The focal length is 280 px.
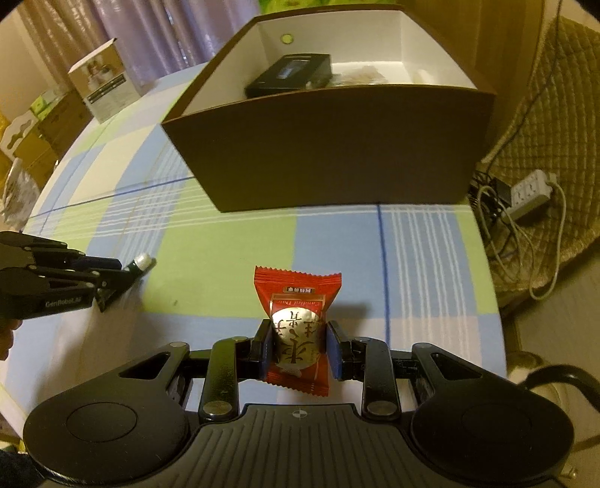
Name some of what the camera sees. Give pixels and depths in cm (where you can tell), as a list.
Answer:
- quilted chair seat (555,113)
- small printed carton (103,86): 46.1 cm
- flat black box (291,75): 32.0 cm
- brown cardboard box (338,150): 19.8 cm
- red snack packet (298,319): 13.6 cm
- white power strip (531,195): 44.9 cm

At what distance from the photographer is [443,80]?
0.22m

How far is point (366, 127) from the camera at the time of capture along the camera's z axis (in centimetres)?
17.5

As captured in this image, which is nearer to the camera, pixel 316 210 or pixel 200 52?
pixel 316 210

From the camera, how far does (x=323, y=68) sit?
0.34 metres

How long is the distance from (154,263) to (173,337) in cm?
8.8

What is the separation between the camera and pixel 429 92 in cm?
14.1

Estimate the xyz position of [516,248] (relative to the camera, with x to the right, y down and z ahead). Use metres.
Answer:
(0.508, -0.026, 0.512)

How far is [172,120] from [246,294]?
0.497 ft

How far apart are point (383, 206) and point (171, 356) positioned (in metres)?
0.22

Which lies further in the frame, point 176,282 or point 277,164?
point 176,282

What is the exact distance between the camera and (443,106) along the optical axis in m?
0.15

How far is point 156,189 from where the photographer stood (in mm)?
330

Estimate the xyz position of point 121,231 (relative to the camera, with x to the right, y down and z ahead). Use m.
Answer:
(-0.225, -0.036, 0.305)

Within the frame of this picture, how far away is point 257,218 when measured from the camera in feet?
0.88

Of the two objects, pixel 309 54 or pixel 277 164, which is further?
pixel 309 54

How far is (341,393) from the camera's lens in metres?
0.17

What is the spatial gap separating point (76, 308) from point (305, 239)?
202mm
